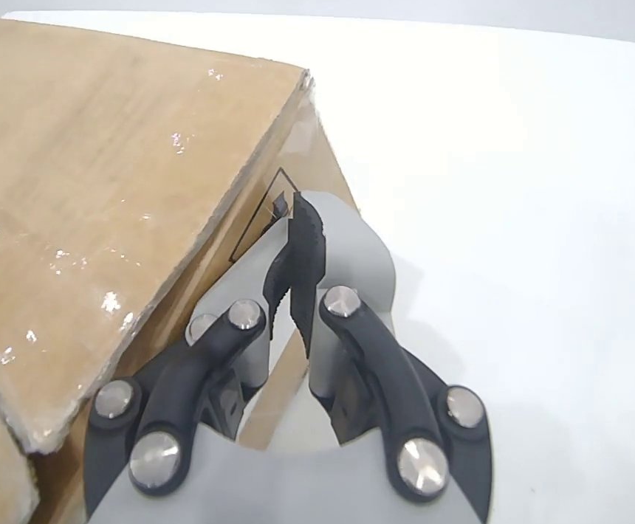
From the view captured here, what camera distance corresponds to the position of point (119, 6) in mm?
1394

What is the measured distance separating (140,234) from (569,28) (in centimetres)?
122.5

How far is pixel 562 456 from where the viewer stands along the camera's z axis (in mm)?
197

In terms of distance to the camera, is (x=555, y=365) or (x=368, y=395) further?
(x=555, y=365)

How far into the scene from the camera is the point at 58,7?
153.1 cm

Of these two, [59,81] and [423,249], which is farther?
[423,249]

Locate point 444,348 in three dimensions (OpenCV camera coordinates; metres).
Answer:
(0.075, 0.053, 0.224)

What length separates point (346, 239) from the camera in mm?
92

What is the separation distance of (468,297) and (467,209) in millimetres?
58

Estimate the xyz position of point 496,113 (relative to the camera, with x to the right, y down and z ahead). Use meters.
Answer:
(0.128, -0.106, 0.248)

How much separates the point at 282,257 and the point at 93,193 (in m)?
0.06

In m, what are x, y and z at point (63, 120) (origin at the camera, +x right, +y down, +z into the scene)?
(-0.090, -0.049, 0.112)

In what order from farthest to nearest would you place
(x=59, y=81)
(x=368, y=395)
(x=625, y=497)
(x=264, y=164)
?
(x=625, y=497)
(x=59, y=81)
(x=264, y=164)
(x=368, y=395)

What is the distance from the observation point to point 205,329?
3.27 inches

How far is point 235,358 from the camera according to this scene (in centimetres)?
7.8

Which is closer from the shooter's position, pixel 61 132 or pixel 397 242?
pixel 61 132

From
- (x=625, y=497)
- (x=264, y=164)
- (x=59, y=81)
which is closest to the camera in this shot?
(x=264, y=164)

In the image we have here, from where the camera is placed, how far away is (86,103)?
112mm

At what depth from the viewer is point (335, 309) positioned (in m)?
0.08

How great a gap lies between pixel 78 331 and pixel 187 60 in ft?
0.30

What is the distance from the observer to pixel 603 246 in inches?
8.42

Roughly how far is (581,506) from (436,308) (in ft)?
0.40

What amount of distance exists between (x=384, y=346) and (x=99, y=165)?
9.7cm
